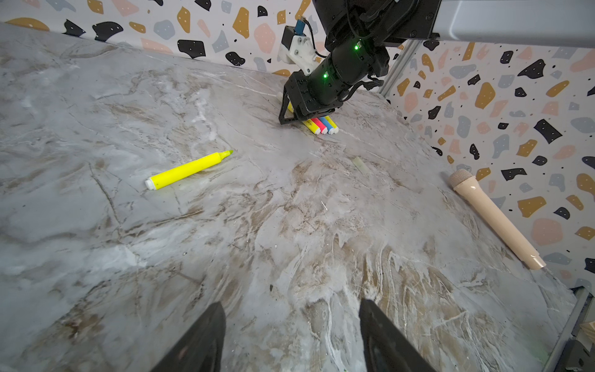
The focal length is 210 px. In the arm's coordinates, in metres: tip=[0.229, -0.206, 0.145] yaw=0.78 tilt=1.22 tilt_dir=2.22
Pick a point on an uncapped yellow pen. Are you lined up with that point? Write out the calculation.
Uncapped yellow pen: pixel (188, 170)
Spot straight below the gripper: (239, 357)
Gap right in the image ≈ -0.099 m
Gap up in the image ≈ 0.183 m
Image right, in the arm's axes = (cos(yaw), sin(yaw)) = (cos(0.78), sin(0.78)) = (0.711, 0.703)
Image up, in the arm's axes = (-sin(yaw), cos(yaw)) = (-0.703, 0.711)
Move = gap right × image right + gap up × image up = -0.099 × (0.711, 0.703) + 0.183 × (-0.703, 0.711) = (-0.199, 0.061) m
New position = tip + move = (0.229, -0.206) + (-0.199, 0.061) = (0.030, -0.145) m
Distance to move = √((-0.199)² + 0.061²) = 0.208 m
Lined up (within 0.02 m)? 0.208 ≥ 0.02, so no
